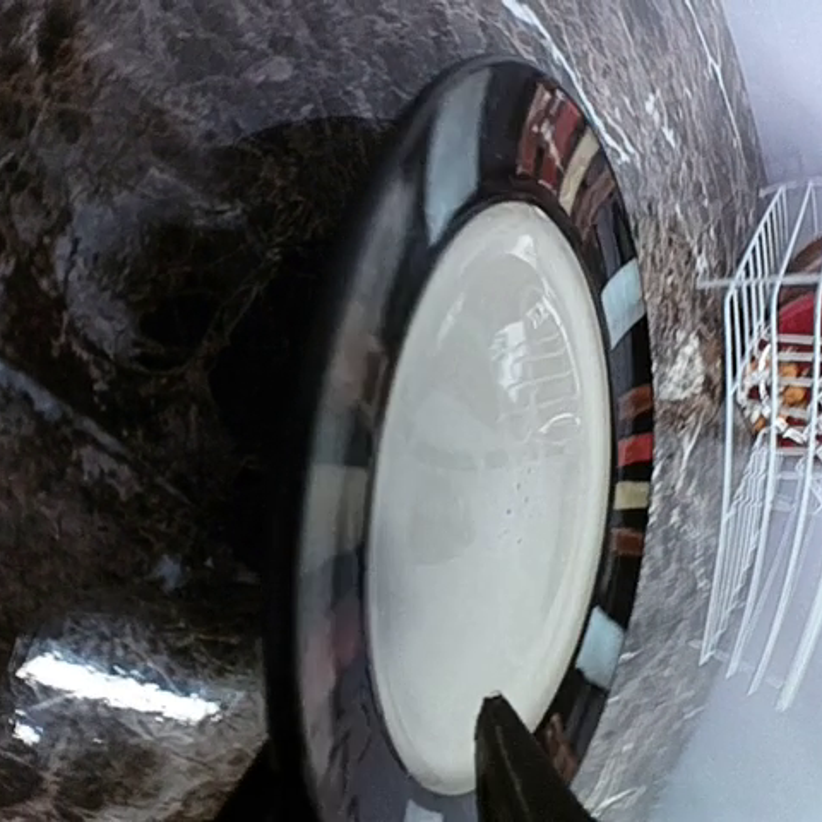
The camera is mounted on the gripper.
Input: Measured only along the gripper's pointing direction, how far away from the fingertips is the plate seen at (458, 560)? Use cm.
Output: 5.4 cm.
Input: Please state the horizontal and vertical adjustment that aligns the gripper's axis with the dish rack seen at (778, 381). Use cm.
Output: Right 30.2 cm / down 4.7 cm.
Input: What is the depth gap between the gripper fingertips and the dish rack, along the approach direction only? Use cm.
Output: 30.2 cm.
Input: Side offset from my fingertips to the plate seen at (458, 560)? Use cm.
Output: Right 1.6 cm.
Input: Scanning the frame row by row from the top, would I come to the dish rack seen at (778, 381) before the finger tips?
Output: Yes.
